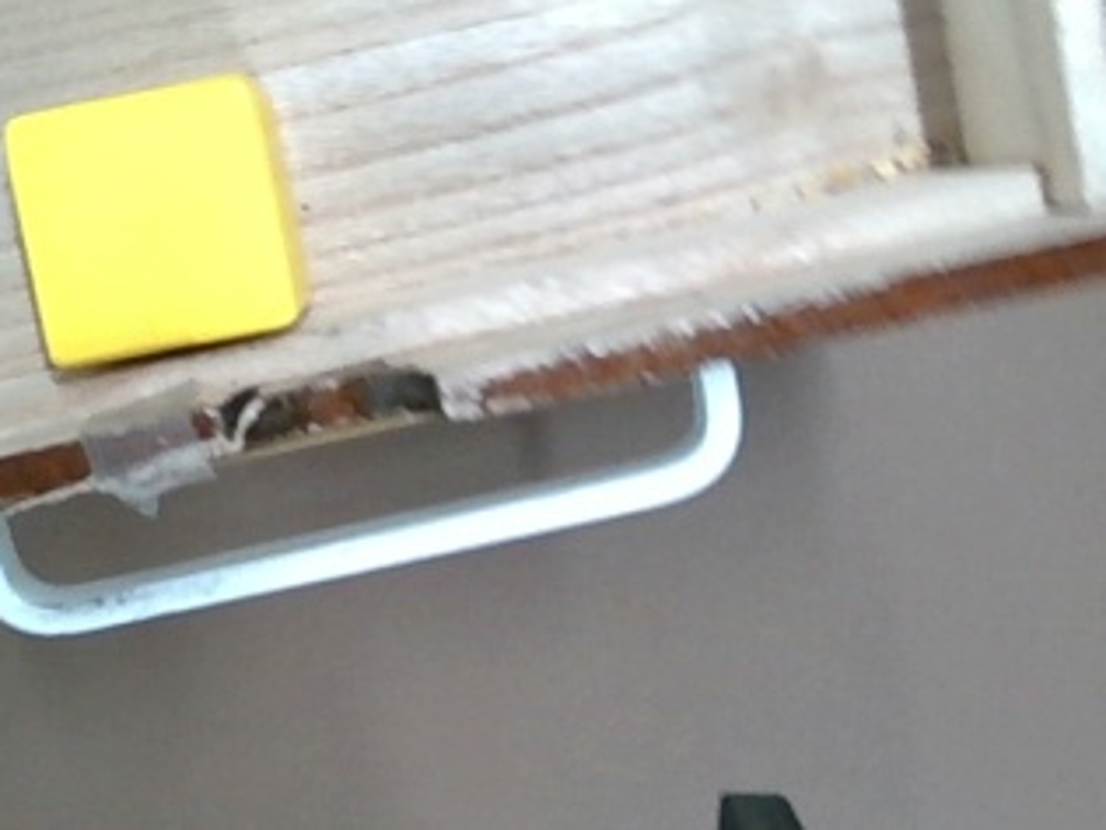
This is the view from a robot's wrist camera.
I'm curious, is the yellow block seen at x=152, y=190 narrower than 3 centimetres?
No
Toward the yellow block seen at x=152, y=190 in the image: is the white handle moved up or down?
Up
